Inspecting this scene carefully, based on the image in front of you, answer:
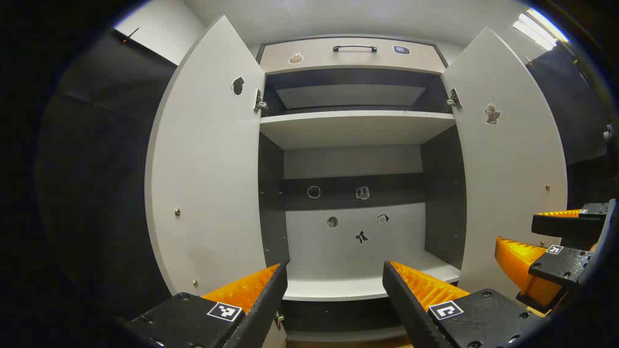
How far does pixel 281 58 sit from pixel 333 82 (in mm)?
182

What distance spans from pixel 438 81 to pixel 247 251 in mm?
715

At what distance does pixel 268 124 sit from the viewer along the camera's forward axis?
437 millimetres

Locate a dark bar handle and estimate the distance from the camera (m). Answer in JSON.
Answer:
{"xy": [355, 46], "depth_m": 0.458}

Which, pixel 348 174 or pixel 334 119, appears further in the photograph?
pixel 348 174

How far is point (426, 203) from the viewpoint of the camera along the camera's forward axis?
56.3 centimetres

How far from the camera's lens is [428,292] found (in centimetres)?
7.5

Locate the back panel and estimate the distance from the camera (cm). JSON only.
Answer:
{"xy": [353, 226], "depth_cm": 60.3}

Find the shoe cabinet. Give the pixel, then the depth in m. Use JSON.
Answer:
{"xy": [353, 129], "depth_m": 0.489}

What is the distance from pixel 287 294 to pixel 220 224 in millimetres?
255

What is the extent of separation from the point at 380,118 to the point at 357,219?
1.227ft

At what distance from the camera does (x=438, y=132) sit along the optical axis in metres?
0.478

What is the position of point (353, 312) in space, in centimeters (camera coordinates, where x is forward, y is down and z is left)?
(44.5, 49.0, -11.5)

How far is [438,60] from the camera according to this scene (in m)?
0.418

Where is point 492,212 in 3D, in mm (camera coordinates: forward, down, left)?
(247, 85, -358)

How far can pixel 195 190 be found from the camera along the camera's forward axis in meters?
0.219

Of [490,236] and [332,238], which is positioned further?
[332,238]

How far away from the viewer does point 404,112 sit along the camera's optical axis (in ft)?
1.302

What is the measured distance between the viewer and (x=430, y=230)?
1.691ft

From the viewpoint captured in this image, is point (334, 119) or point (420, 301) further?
point (334, 119)
